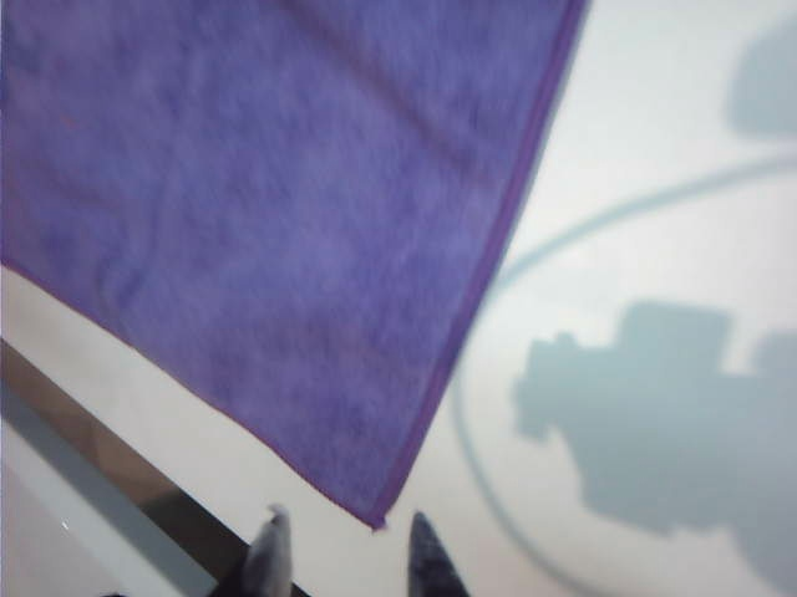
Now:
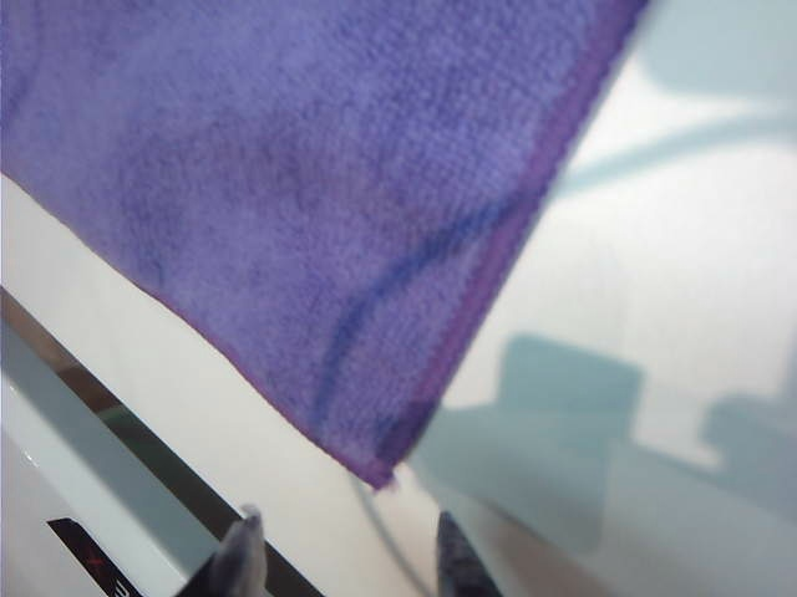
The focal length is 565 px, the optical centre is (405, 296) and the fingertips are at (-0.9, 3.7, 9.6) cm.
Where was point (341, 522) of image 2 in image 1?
[349, 557]
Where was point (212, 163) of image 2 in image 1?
[274, 332]
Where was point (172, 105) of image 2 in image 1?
[252, 297]
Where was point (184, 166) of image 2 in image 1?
[256, 333]
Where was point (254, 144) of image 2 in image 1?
[303, 322]
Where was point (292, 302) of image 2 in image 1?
[320, 411]
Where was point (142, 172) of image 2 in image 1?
[227, 336]
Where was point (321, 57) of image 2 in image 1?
[343, 287]
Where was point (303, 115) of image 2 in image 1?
[332, 311]
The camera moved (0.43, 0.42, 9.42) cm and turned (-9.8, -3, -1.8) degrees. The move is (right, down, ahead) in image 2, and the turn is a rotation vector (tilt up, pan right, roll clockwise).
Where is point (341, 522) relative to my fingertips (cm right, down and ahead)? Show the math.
Same point in image 1: (349, 557)
Lens distortion: small
Corrected for the turn = (349, 557) rotated by (9.8, 3, 1.8) degrees = (375, 445)
Parallax in y = 445 - 522 = -77 px
Pixels from centre = 445 - 296 = 149 px
Depth = (focal length × move down - pixels from centre × move ahead) / parallax = (565 × 0.42 - 149 × 9.42) / (-77) = (237.3 - 1403.58) / (-77) = -1166.28 / (-77) = 15.1 cm
Right of the camera = (x - centre x) × depth / focal length = (341 - 405) × 15.1 / 565 = -1.7 cm
Down from the camera = (y - centre y) × depth / focal length = (522 - 296) × 15.1 / 565 = 6.0 cm
Offset = (right, down, depth) - fingertips = (-1.7, 6.0, 15.1) - (-0.9, 3.7, 9.6) = (-0.8, 2.3, 5.5) cm
Between the fingers? no
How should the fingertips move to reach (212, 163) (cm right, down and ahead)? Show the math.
Same point in image 1: (274, 332)
Lens distortion: small
Corrected for the turn = (274, 332) rotated by (9.8, 3, 1.8) degrees = (305, 232)
Parallax in x = 305 - 212 = 93 px
Pixels from centre = 305 - 405 = -100 px
Depth = (focal length × move right - pixels from centre × move ahead) / parallax = (565 × 0.43 - (-100) × 9.42) / 93 = (242.95 - (-942)) / 93 = 1184.95 / 93 = 12.7 cm
Right of the camera = (x - centre x) × depth / focal length = (212 - 405) × 12.7 / 565 = -4.3 cm
Down from the camera = (y - centre y) × depth / focal length = (163 - 296) × 12.7 / 565 = -3.0 cm
Offset = (right, down, depth) - fingertips = (-4.3, -3.0, 12.7) - (-0.9, 3.7, 9.6) = (-3.4, -6.7, 3.1) cm
Between the fingers? no
